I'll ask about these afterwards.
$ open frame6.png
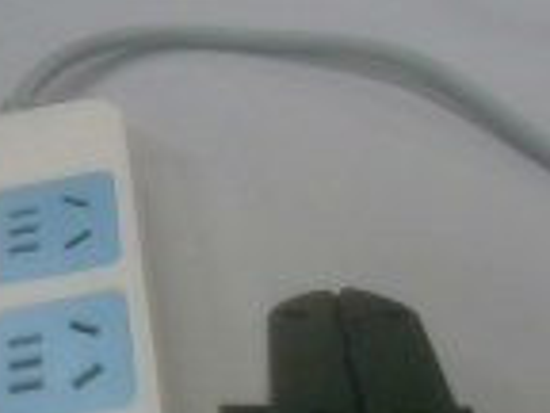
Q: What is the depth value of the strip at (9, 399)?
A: 18.2cm
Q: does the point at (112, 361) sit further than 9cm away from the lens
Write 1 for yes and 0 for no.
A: 1
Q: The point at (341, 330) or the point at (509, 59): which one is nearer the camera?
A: The point at (341, 330)
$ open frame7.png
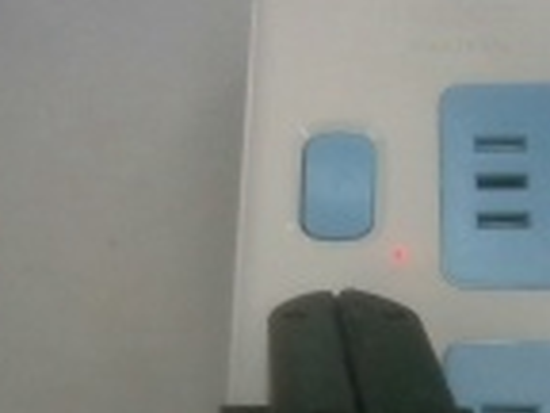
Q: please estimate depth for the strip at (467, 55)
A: 13.6cm
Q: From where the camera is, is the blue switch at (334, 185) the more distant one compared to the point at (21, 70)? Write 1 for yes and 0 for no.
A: 0
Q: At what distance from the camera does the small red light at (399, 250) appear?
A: 12.5cm
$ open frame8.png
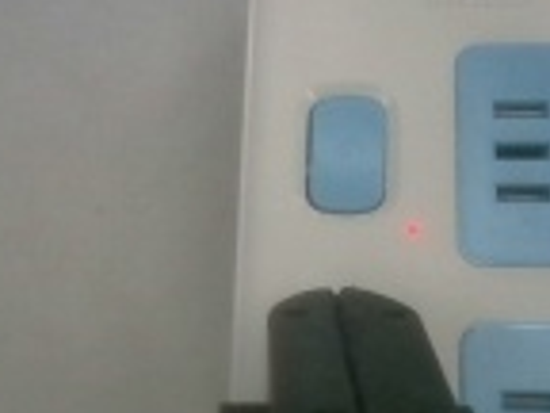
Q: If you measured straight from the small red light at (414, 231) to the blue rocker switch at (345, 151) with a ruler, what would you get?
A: 1.5cm
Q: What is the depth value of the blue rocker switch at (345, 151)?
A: 12.2cm
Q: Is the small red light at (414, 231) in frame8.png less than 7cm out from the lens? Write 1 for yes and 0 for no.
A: 0
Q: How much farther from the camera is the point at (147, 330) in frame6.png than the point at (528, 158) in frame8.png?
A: 7.6cm
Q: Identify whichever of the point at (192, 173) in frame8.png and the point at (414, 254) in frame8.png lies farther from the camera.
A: The point at (192, 173) in frame8.png
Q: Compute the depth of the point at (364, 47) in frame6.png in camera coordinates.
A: 29.8cm
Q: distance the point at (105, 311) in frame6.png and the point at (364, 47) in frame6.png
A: 14.7cm
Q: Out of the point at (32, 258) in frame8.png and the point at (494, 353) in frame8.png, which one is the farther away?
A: The point at (32, 258) in frame8.png
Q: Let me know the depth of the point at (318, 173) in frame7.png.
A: 13.1cm
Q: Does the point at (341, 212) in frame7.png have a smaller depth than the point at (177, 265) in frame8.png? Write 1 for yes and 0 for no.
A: 1
